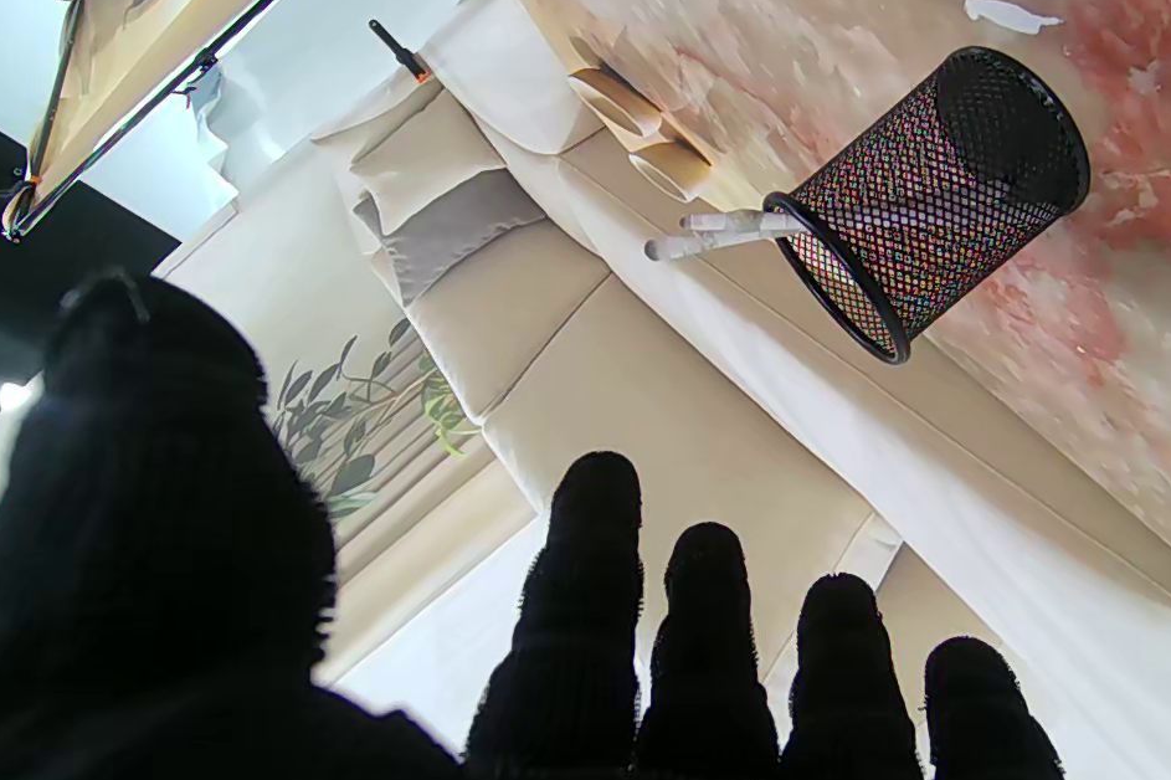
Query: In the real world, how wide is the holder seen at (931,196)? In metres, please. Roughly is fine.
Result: 0.08 m.
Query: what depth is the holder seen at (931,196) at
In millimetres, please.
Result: 268 mm.
